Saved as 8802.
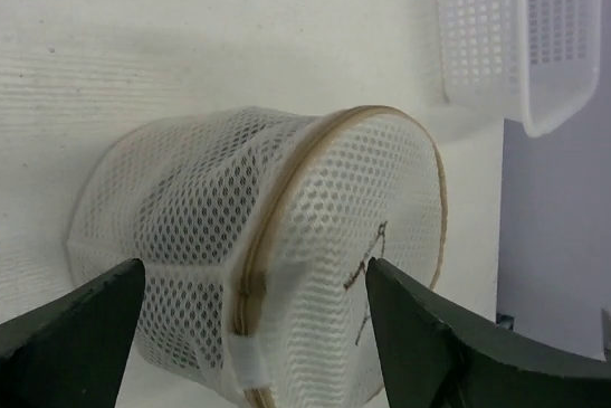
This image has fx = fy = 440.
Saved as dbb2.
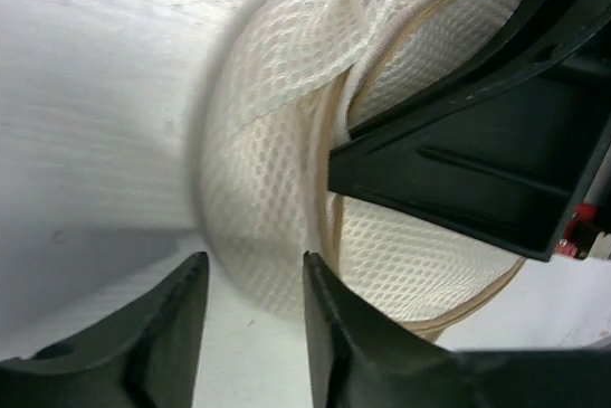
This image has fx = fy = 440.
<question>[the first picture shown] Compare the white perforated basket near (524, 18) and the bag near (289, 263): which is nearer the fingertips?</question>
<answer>the bag</answer>
